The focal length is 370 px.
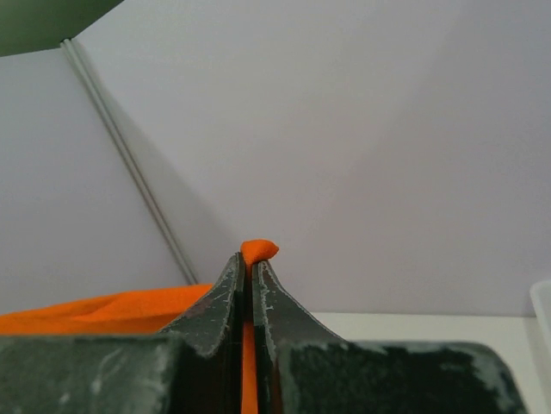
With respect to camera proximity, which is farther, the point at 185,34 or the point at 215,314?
the point at 185,34

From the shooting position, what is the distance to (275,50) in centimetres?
76.5

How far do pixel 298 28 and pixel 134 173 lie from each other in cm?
65.0

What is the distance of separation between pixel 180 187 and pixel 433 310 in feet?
2.445

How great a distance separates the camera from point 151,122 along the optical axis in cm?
100.1

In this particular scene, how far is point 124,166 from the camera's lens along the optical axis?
1079 mm

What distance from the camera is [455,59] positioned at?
64.1 centimetres

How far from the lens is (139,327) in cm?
16.2

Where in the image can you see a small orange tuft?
(258, 250)

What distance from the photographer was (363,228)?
2.889 feet

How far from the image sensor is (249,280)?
0.117m

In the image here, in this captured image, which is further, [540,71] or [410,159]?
[410,159]

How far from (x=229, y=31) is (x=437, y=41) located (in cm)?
41.1

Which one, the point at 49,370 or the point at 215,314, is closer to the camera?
the point at 49,370

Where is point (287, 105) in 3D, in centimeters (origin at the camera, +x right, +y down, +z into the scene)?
(2.6, -22.0, 81.3)

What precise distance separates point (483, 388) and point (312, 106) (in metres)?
0.794

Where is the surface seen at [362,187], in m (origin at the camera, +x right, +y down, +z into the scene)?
(0.190, -0.043, 0.831)

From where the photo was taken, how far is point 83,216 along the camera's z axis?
3.142 ft
